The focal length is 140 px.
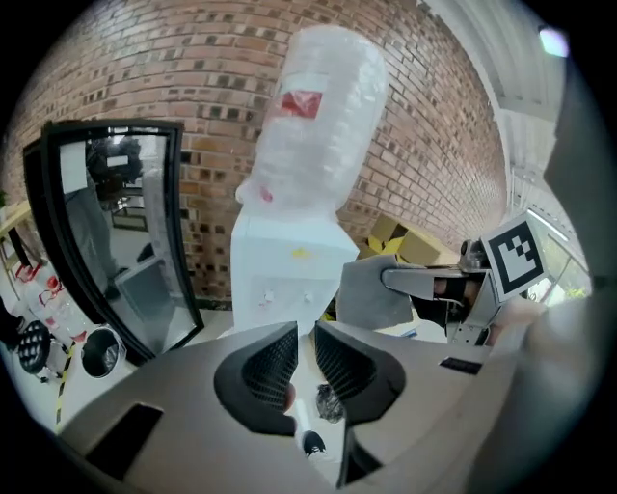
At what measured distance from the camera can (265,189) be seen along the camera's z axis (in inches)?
12.96

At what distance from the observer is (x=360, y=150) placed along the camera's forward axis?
32.4 cm

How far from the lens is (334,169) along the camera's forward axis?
327mm

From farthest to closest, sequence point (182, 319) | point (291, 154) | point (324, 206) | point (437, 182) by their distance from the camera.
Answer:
point (437, 182) → point (182, 319) → point (324, 206) → point (291, 154)

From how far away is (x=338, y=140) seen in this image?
288 mm

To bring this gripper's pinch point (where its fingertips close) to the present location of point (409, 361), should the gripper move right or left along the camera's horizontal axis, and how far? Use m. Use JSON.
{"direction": "right", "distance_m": 0.037}

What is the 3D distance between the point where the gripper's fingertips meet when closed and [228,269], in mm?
764

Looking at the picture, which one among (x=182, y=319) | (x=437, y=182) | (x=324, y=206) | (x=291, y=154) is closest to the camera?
(x=291, y=154)

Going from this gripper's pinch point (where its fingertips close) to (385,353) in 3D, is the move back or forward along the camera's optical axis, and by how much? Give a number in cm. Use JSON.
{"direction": "back", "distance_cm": 5.4}

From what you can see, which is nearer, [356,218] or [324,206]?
[324,206]

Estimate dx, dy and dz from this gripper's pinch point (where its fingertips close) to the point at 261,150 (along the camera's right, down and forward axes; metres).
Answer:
(-0.119, -0.267, 0.181)

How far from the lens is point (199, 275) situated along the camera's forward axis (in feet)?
2.229

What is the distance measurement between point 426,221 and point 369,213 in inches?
26.89

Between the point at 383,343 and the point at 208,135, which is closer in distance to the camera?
the point at 383,343

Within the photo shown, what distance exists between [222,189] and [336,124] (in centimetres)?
48.8

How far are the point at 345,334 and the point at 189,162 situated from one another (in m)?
0.703

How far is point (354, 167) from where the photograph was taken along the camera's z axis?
0.348 m

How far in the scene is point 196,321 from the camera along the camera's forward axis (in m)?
0.665

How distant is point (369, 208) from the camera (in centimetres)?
80.4

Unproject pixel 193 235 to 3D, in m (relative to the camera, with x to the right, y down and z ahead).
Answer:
(-0.544, -0.038, 0.570)

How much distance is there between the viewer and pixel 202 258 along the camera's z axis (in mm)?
639

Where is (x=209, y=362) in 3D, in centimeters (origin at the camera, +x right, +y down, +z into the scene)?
(-4.5, 5.3, 4.7)

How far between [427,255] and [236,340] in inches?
27.57

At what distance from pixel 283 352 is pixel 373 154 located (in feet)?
2.730

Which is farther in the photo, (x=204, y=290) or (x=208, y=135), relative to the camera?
(x=204, y=290)

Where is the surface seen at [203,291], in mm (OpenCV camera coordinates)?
(-643, 290, 742)

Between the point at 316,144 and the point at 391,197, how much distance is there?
72.0 centimetres
